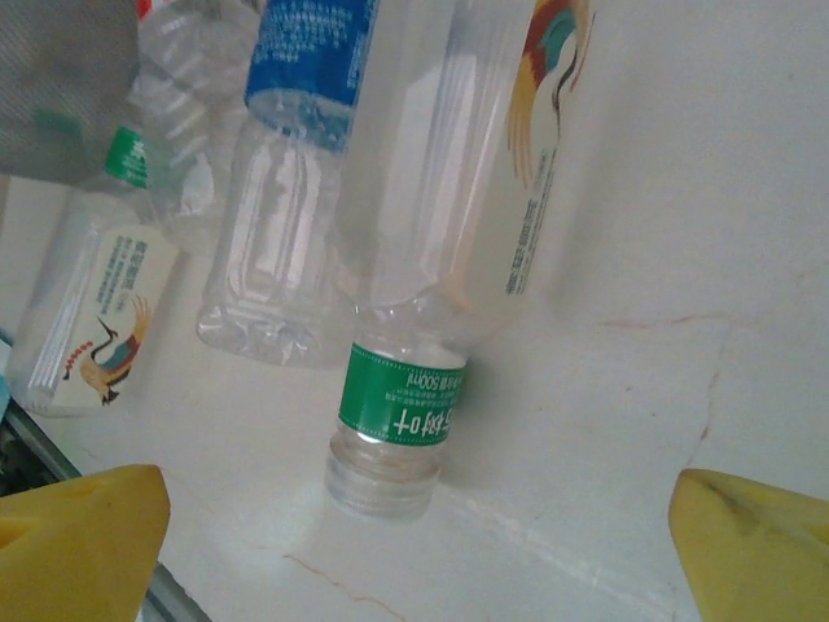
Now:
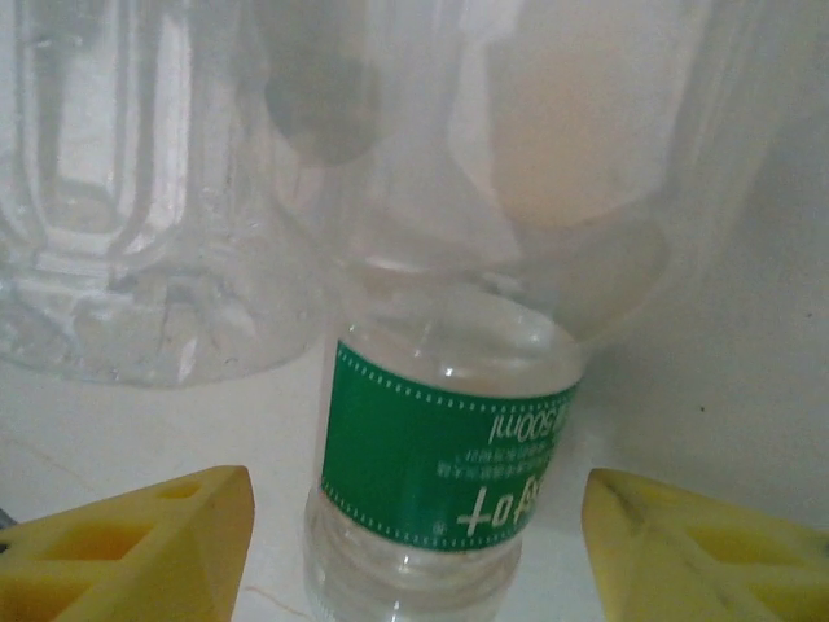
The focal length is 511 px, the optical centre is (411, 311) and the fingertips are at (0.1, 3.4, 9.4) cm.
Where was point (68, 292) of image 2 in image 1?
[248, 316]
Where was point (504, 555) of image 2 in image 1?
[422, 456]
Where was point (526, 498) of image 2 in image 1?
[428, 424]
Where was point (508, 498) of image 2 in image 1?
[418, 419]
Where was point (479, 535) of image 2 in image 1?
[404, 436]
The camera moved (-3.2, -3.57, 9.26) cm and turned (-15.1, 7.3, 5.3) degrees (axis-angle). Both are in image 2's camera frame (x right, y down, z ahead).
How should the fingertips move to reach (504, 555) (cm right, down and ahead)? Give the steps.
In image 1: (422, 456)
Lens distortion: small
Corrected for the turn = (422, 456) rotated by (15.1, -7.3, -5.3) degrees = (364, 319)
Parallax in y = 319 - 555 = -236 px
Pixels from centre = 319 - 311 = 8 px
Depth = (focal length × move down - pixels from centre × move ahead) / parallax = (511 × (-3.57) - 8 × 9.26) / (-236) = (-1824.27 - 74.08) / (-236) = -1898.35 / (-236) = 8.0 cm
Right of the camera = (x - centre x) × depth / focal length = (504 - 411) × 8.0 / 511 = 1.5 cm
Down from the camera = (y - centre y) × depth / focal length = (555 - 311) × 8.0 / 511 = 3.8 cm
From the fingertips = (right, down, depth) - fingertips = (1.5, 3.8, 8.0) - (0.1, 3.4, 9.4) = (1.4, 0.4, -1.4) cm
Would the fingertips close on that exact spot? yes
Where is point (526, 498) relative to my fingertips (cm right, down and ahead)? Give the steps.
In image 1: (428, 424)
Lens distortion: small
Corrected for the turn = (428, 424) rotated by (15.1, -7.3, -5.3) degrees = (367, 289)
Parallax in y = 289 - 498 = -209 px
Pixels from centre = 289 - 311 = -22 px
Depth = (focal length × move down - pixels from centre × move ahead) / parallax = (511 × (-3.57) - (-22) × 9.26) / (-209) = (-1824.27 - (-203.72)) / (-209) = -1620.55 / (-209) = 7.8 cm
Right of the camera = (x - centre x) × depth / focal length = (526 - 411) × 7.8 / 511 = 1.8 cm
Down from the camera = (y - centre y) × depth / focal length = (498 - 311) × 7.8 / 511 = 2.9 cm
From the fingertips = (right, down, depth) - fingertips = (1.8, 2.9, 7.8) - (0.1, 3.4, 9.4) = (1.7, -0.5, -1.6) cm
Would the fingertips close on that exact spot? maybe
